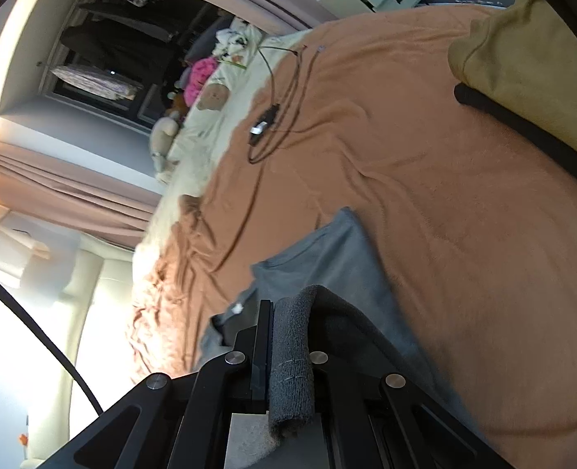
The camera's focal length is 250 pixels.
### How far back from the lens is the spot at (359, 182), in metres? Return JSON.
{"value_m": 0.264}

### How far is the spot at (283, 414) to the spot at (359, 182), in metres? Return JSON.
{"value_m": 0.242}

### Which one's further back, the spot at (376, 310) or the spot at (283, 414)? Return JSON.
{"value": "spot at (376, 310)"}

### Let me know the depth of the spot at (231, 369). [metres] Return JSON.
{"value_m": 0.074}

### Measure the spot at (444, 362) to the spot at (220, 368), straight line. [metres] Return JSON.
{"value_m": 0.133}

### When you look at this picture and think about how far things are from the camera, which would you say is nearer, the spot at (66, 155) or the spot at (444, 362)? Return JSON.
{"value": "spot at (444, 362)"}

### Please determine how far apart the spot at (231, 369) and the spot at (66, 155) are. [metres] Return JSON.
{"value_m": 2.174}

### Report the depth value at the spot at (220, 368). [metres] Return JSON.
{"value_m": 0.074}

